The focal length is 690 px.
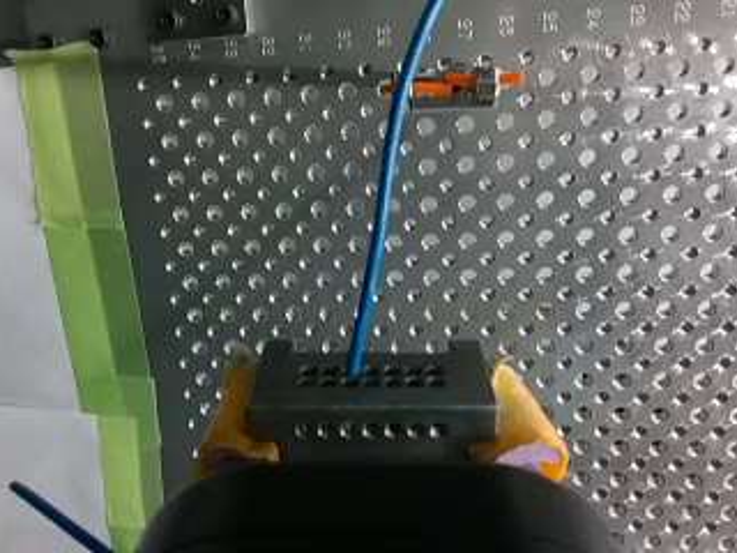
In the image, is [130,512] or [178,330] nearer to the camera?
[178,330]

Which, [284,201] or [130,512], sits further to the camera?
[130,512]

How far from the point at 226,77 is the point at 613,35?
0.193m

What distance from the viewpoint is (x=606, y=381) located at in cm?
37.9

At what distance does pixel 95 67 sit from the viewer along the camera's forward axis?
1.234 ft

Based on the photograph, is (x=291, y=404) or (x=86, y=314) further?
(x=86, y=314)

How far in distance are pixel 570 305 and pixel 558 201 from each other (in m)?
0.056

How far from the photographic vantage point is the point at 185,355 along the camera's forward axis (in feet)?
1.355

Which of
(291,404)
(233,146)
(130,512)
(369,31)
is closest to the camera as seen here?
(291,404)

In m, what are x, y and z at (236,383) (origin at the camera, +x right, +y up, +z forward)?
(-0.024, -0.020, 0.127)

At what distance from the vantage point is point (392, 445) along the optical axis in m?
0.113

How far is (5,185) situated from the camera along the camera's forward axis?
402 millimetres

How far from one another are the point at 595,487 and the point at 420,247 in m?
0.171

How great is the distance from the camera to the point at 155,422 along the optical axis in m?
0.429

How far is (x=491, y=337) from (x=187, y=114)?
20.5 centimetres

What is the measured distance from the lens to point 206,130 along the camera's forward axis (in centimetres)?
37.6

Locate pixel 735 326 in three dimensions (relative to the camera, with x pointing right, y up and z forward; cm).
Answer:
(19.0, -2.6, 36.2)

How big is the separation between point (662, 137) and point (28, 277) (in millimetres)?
361

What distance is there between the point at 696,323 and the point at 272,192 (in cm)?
23.4

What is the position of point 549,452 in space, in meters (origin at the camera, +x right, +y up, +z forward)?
(0.029, -0.028, 0.112)

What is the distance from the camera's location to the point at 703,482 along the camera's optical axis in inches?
15.21

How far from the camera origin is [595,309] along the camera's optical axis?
370mm

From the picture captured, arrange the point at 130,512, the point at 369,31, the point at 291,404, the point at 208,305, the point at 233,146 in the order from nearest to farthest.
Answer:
the point at 291,404 → the point at 369,31 → the point at 233,146 → the point at 208,305 → the point at 130,512
